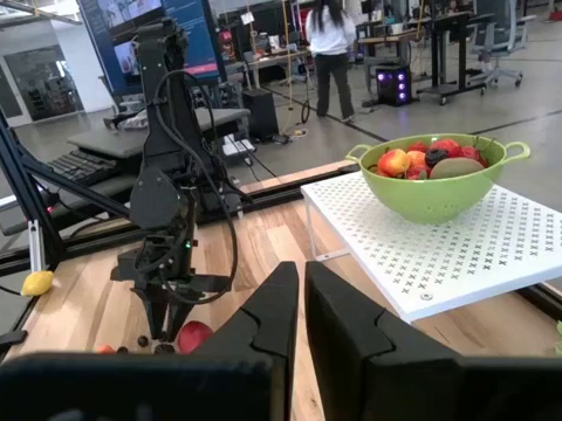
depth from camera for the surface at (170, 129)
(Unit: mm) 508
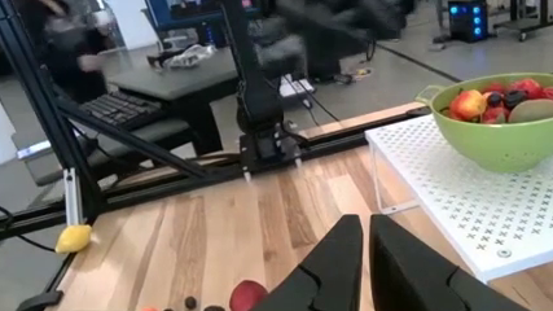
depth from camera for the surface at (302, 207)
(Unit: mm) 714
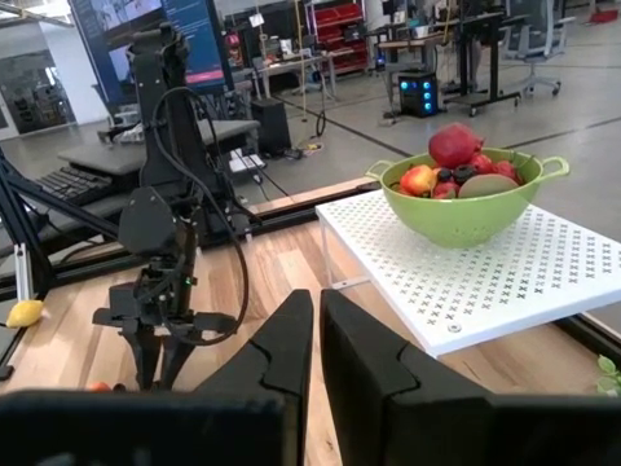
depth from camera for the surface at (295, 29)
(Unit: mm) 4651
